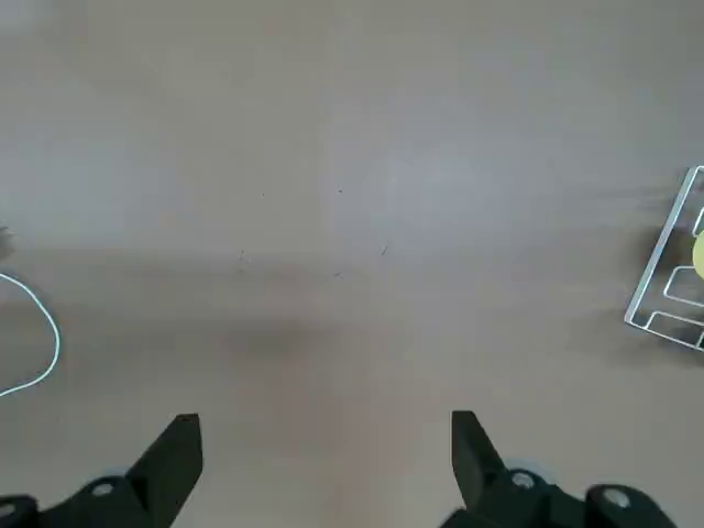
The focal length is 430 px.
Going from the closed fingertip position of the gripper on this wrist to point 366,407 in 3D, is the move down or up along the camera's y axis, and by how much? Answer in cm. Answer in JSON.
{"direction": "down", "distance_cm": 14.4}

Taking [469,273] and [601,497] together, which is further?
[469,273]

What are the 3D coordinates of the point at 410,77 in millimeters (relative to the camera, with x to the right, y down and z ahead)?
(75, -245, 552)

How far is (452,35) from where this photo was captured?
54.7cm

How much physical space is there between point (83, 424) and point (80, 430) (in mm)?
10

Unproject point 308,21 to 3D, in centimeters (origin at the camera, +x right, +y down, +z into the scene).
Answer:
(-5.8, -31.6, 54.6)

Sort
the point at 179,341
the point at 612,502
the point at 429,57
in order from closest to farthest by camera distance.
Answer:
the point at 612,502
the point at 429,57
the point at 179,341

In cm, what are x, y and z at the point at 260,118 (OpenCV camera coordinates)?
(-12.3, -19.4, 55.9)

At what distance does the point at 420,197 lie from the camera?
567mm

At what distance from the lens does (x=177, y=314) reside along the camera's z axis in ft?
1.918

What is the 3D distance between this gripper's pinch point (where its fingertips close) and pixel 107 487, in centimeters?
7.6

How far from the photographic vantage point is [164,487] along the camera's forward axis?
11.2cm

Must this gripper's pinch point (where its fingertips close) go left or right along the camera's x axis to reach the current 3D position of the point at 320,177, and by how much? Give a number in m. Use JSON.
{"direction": "left", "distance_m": 0.035}

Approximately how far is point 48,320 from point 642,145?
83.9 cm

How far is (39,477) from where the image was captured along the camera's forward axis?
607 millimetres

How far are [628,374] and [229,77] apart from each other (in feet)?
2.218

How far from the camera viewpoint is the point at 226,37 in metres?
0.549

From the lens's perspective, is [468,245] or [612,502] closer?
[612,502]

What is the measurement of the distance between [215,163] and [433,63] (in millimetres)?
316

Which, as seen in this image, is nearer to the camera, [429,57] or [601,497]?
[601,497]

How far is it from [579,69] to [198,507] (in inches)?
31.43

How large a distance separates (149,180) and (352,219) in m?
0.277

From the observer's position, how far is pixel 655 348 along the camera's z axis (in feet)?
1.917

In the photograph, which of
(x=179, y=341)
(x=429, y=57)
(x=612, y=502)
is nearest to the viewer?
(x=612, y=502)

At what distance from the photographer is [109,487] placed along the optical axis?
9.6 centimetres

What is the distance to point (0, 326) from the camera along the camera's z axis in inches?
23.09

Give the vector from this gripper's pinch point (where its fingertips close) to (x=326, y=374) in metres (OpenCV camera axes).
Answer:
(-0.029, 0.096, 0.436)
